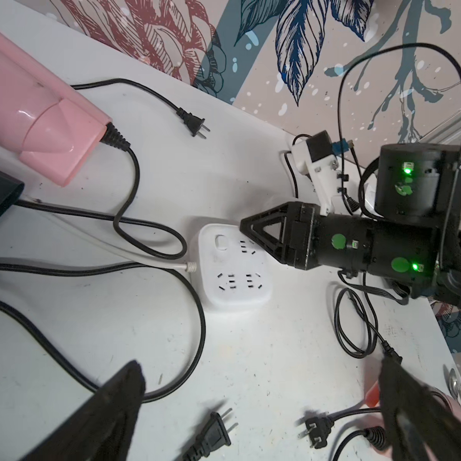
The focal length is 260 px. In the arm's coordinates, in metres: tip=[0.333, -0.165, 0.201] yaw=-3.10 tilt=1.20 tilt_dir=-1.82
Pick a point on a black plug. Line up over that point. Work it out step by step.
Black plug: pixel (195, 123)
Spot straight below the gripper: (123, 403)
Offset right in the picture ≈ -0.002 m
Offset up in the picture ≈ 0.329 m
Picture right, in the arm's axes = (cos(yaw), sin(yaw)) = (cos(-3.10), sin(-3.10)) = (-0.999, -0.042)
Picture up, in the arm's axes = (-sin(yaw), cos(yaw)) = (0.042, -0.999)
Move = offset right * picture right + offset up * picture up = -0.002 * (-0.999, -0.042) + 0.329 * (0.042, -0.999) = (0.016, -0.329) m
New position = tip + move = (0.333, -0.165) + (0.016, -0.329) = (0.349, -0.494) m
Length of the move = sqrt(0.016^2 + (-0.329)^2) = 0.329 m
Already lined up (within 0.02 m)? 0.329 >= 0.02, so no
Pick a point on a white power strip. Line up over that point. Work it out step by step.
White power strip: pixel (231, 279)
Spot straight below the gripper: (123, 403)
Offset right in the picture ≈ 0.074 m
Offset up in the picture ≈ 0.112 m
Picture right, in the arm's axes = (cos(yaw), sin(yaw)) = (cos(-3.10), sin(-3.10)) = (-0.999, -0.042)
Picture up, in the arm's axes = (-sin(yaw), cos(yaw)) = (0.042, -0.999)
Move = offset right * picture right + offset up * picture up = 0.074 * (-0.999, -0.042) + 0.112 * (0.042, -0.999) = (-0.069, -0.115) m
New position = tip + move = (0.333, -0.165) + (-0.069, -0.115) = (0.264, -0.280) m
Length of the move = sqrt((-0.069)^2 + (-0.115)^2) = 0.134 m
Already lined up (within 0.02 m)? 0.134 >= 0.02, so no
